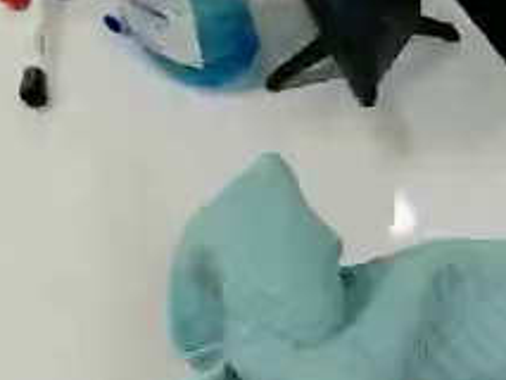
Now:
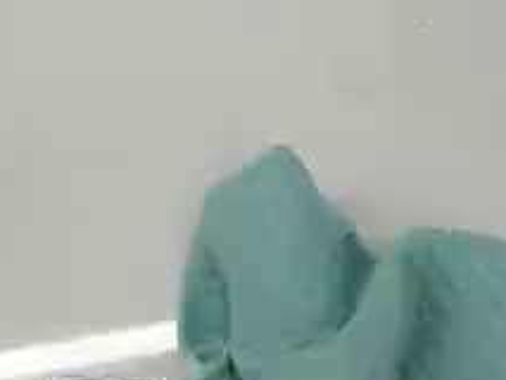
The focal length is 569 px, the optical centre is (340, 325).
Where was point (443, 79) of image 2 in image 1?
[135, 272]
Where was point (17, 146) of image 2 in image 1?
out of view
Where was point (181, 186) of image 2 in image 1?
out of view
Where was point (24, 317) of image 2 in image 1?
out of view
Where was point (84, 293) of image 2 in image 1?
out of view
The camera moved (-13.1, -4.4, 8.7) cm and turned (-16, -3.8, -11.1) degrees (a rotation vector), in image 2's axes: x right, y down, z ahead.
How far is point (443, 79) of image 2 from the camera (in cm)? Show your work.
Same point in image 1: (135, 272)
Lens distortion: small
Without the rotation = (135, 272) rotated by (16, 3.8, 11.1) degrees = (193, 68)
Shift in x = 193 - 443 = -250 px
Pixels from centre = 193 - 340 = -147 px
Depth = (focal length × move right - pixels from centre × move ahead) / shift = (569 × (-13.1) - (-147) × 8.7) / (-250) = (-7453.9 - (-1278.9)) / (-250) = -6175 / (-250) = 24.7 cm
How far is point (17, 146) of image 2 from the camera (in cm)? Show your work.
Same point in image 1: out of view, so can't triangulate
Depth by eye ≈ 24.1 cm
